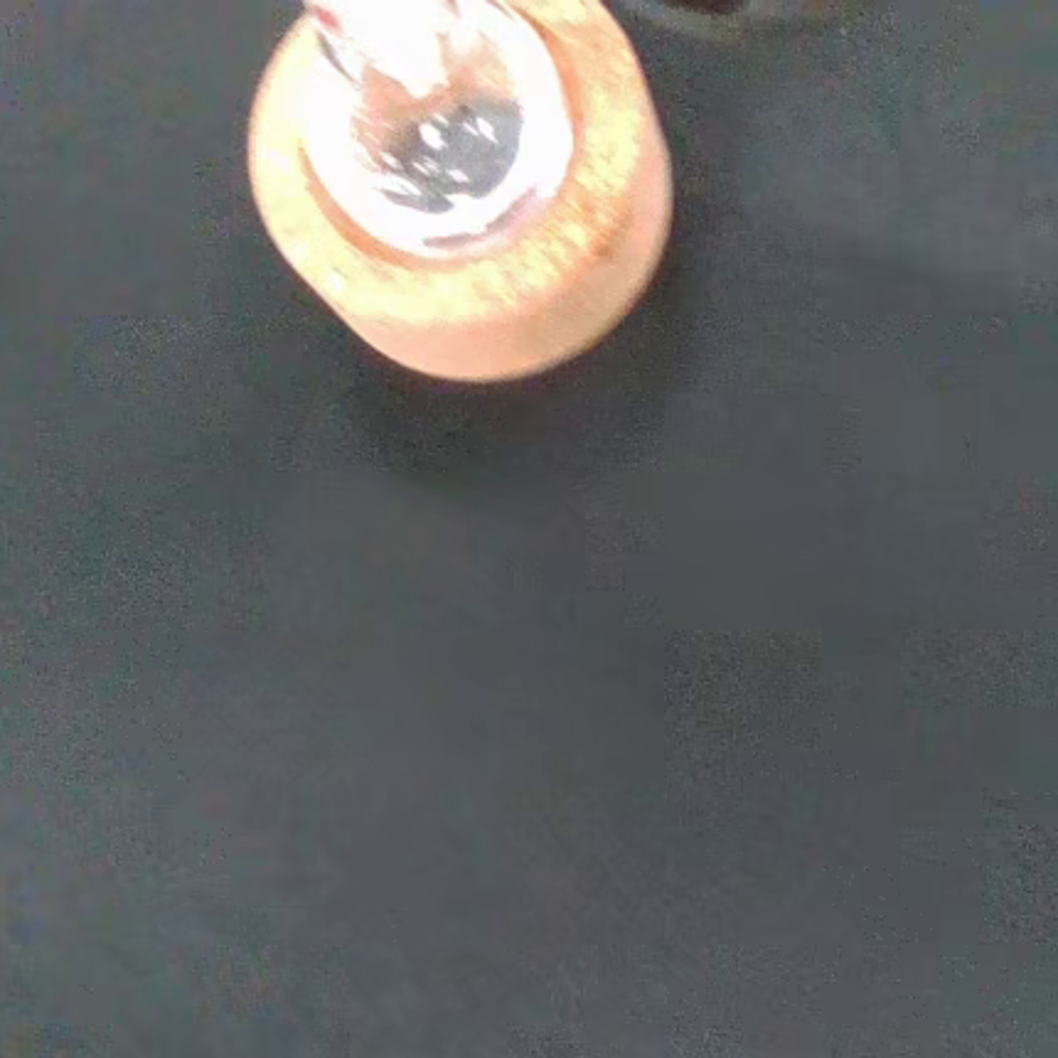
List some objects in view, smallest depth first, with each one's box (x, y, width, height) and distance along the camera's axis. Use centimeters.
- clear glass tube: [303, 0, 270, 258]; 28.5 cm
- cork stopper: [249, 0, 423, 381]; 29.0 cm

